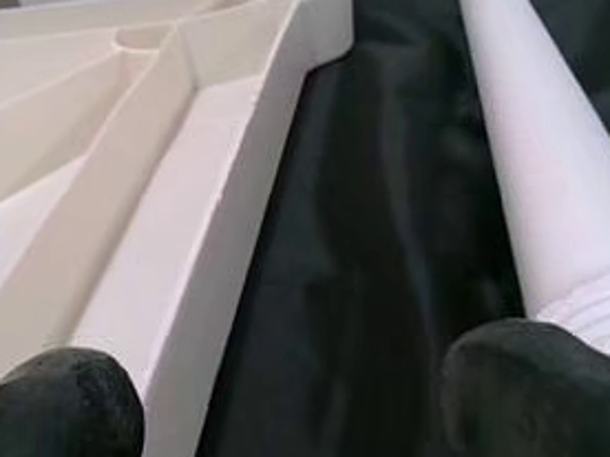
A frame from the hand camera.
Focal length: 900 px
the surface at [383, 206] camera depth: 282 mm
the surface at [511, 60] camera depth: 281 mm
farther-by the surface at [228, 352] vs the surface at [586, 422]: 155 mm
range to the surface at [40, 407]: 76 mm
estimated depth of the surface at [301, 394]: 212 mm
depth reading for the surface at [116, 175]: 269 mm
